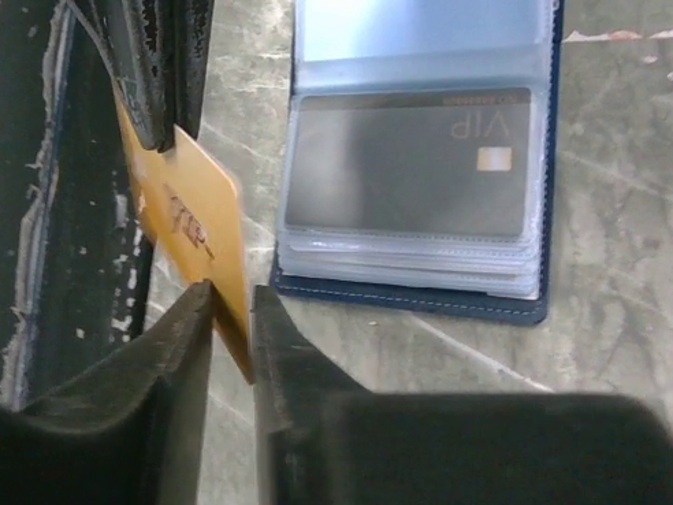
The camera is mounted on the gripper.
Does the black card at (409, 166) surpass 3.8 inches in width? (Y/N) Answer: N
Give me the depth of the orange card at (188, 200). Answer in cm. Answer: 14.2 centimetres
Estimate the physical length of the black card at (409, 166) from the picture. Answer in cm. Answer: 8.5 centimetres
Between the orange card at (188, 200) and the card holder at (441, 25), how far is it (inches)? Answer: 5.2 inches
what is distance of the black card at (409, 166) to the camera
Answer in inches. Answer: 8.5 inches
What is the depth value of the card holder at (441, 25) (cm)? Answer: 21.8 centimetres
